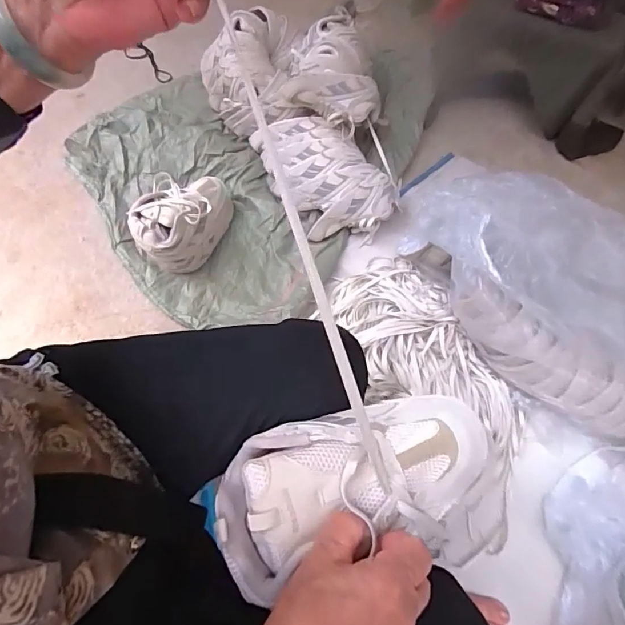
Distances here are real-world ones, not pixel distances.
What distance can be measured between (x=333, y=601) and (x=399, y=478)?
0.109 metres

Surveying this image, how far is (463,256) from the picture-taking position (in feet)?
2.181

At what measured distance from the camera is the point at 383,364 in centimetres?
73.8

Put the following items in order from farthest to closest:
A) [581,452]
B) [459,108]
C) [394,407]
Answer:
[459,108], [581,452], [394,407]

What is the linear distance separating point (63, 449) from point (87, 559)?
72 mm

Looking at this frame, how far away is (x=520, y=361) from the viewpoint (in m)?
0.746

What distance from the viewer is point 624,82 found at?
1.168 m

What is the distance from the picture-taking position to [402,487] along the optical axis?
14.44 inches

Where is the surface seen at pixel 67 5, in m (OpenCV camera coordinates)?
(-0.123, -0.153, 0.195)

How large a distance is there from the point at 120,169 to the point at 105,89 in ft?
1.195

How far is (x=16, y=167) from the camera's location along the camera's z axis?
1027 millimetres

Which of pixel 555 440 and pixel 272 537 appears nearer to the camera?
pixel 272 537

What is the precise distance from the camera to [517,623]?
733 millimetres

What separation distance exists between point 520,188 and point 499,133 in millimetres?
527

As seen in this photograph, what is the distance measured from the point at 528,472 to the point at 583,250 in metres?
0.384

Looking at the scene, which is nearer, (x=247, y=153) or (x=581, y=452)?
(x=581, y=452)

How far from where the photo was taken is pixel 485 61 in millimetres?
1058

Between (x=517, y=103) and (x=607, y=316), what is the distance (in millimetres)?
645

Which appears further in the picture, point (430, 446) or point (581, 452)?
point (581, 452)

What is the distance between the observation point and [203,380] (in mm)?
429

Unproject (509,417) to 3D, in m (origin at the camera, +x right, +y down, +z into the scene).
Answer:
(0.325, 0.166, 0.794)

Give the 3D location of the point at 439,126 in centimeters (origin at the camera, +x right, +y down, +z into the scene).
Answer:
(33.8, -50.6, 115.7)

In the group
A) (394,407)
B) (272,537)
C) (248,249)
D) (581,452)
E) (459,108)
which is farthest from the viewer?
(459,108)
